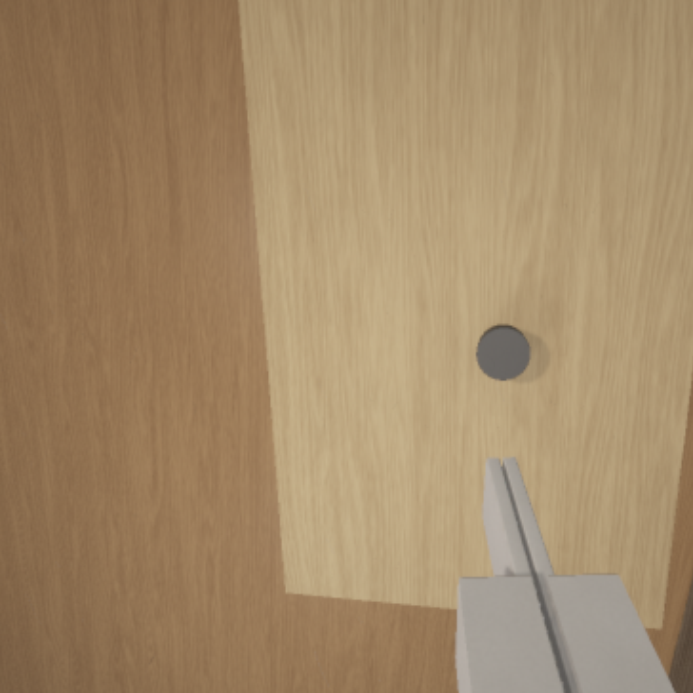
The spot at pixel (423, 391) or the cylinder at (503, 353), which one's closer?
The cylinder at (503, 353)
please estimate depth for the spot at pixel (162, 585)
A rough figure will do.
56 centimeters
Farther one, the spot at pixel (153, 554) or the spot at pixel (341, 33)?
The spot at pixel (153, 554)
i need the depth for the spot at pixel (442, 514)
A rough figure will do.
44 centimeters
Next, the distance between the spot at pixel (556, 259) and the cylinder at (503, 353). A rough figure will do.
10 centimeters
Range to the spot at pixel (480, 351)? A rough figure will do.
37 centimeters
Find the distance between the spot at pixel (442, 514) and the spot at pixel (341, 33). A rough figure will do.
44 centimeters
